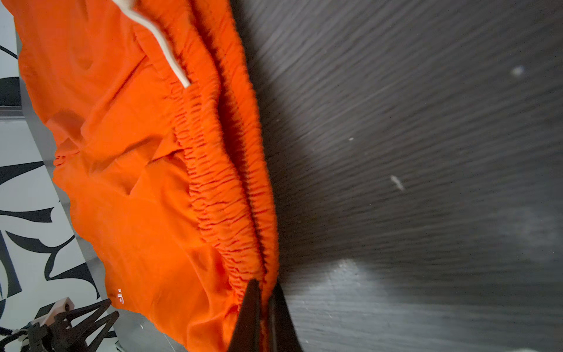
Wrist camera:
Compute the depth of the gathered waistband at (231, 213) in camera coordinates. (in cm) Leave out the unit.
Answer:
10.7
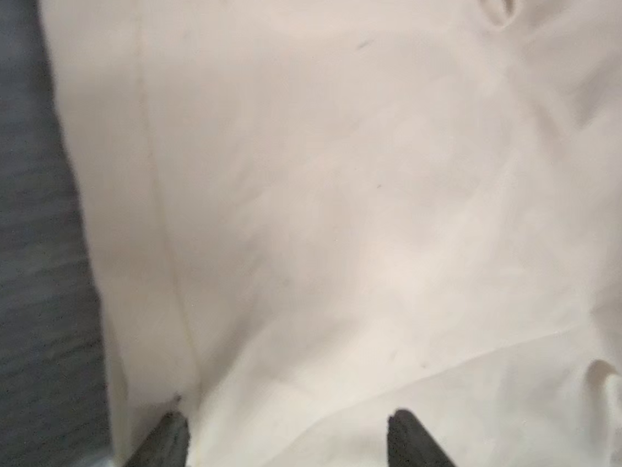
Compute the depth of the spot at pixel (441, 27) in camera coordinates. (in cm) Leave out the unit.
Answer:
13.8
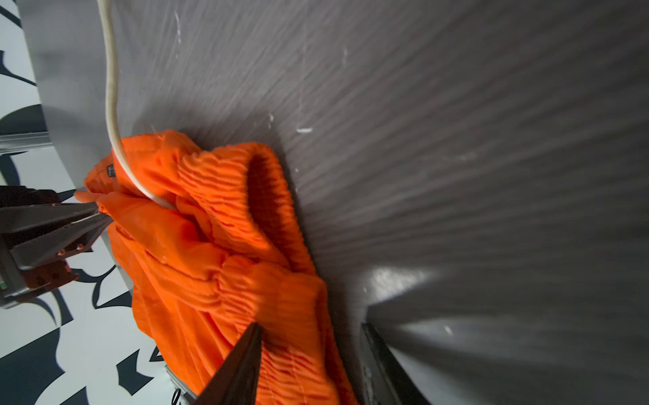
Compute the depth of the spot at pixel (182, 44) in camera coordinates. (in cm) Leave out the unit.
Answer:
11.0
